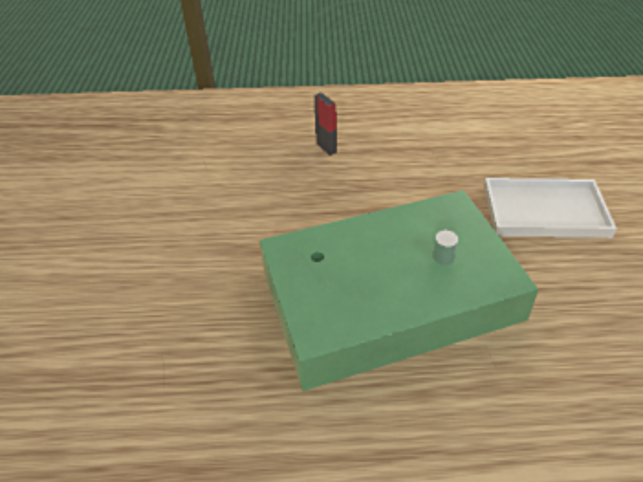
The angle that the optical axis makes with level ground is 46°.
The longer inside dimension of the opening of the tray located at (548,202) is 109 mm.
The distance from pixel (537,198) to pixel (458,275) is 179 mm.
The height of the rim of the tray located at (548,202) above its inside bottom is 9 mm.
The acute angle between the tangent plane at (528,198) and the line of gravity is 90°.
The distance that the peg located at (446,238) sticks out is 23 mm.
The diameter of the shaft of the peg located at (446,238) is 18 mm.
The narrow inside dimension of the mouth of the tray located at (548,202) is 68 mm.
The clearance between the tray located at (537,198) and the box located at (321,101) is 170 mm.
